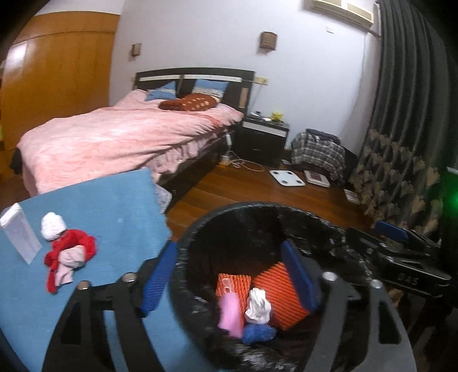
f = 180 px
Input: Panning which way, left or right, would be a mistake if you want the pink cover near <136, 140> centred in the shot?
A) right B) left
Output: A
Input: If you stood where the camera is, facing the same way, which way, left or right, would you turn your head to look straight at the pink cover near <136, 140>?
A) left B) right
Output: A
